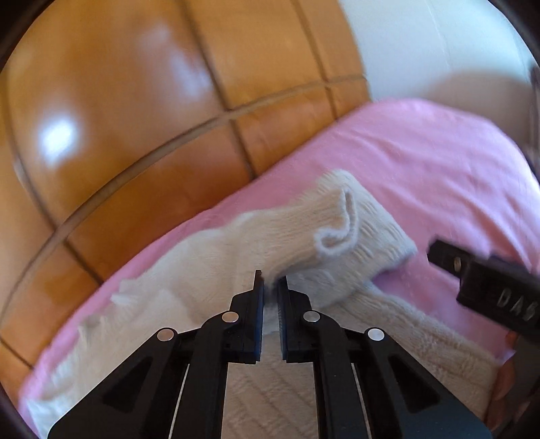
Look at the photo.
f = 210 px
Check whether the distance from the camera to the surface at [131, 114] is below 100 mm.
1: Yes 2: No
=> 2
Can you tell how far the surface at [358, 58] is from the camera?
1: 1008 mm 2: 652 mm
=> 2
how far is it the surface at [132, 202] to the surface at [187, 100]
1: 213 mm 2: 409 mm
=> 1
So is the surface at [132, 202] further from the camera than 490 mm, would you say?
1: No 2: Yes
=> 1
For my depth test, please say which of the surface at [205, 126] and the surface at [187, 100] is the farther object.
1: the surface at [187, 100] 2: the surface at [205, 126]
=> 2
Given the surface at [102, 277] and the surface at [401, 326], return the one farther from the camera.
1: the surface at [401, 326] 2: the surface at [102, 277]
=> 2
In three-dimensional space, how far apart are the surface at [131, 114] and the surface at [358, 58]?
1: 261 mm 2: 498 mm 3: 950 mm 4: 1813 mm
=> 3
